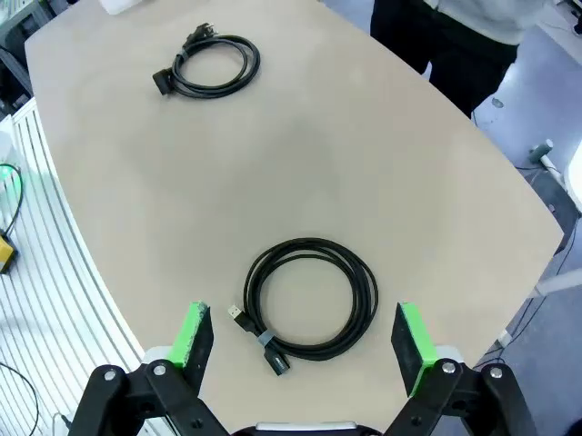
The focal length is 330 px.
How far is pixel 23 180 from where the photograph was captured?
0.609 metres

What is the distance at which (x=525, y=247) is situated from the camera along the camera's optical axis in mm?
413

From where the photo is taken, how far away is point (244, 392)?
0.354 metres

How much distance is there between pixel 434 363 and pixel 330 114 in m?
0.434

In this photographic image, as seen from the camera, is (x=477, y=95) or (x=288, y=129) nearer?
(x=288, y=129)

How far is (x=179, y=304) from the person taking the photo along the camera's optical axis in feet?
1.269

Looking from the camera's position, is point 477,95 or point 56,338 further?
point 477,95

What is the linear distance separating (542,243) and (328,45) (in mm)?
493

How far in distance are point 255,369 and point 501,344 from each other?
1.311 metres

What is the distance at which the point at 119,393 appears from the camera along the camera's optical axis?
85 mm

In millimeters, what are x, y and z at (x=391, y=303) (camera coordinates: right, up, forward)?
(122, -97, 389)

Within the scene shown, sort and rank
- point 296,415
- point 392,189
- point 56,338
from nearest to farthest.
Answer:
point 296,415 < point 392,189 < point 56,338

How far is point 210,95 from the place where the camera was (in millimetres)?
481

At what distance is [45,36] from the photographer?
22.81 inches

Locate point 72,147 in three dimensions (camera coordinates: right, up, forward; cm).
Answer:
(-37.6, 13.3, 46.3)

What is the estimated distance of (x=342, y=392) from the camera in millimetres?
354

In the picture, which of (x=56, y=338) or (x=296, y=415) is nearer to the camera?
(x=296, y=415)

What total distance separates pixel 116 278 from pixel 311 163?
0.310m

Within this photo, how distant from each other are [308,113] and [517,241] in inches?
14.71

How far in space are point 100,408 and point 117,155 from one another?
46.7 cm

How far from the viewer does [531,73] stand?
172.1 cm

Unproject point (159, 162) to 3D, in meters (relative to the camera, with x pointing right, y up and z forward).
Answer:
(-0.196, 0.093, 0.450)

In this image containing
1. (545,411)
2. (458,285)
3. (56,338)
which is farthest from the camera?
(545,411)
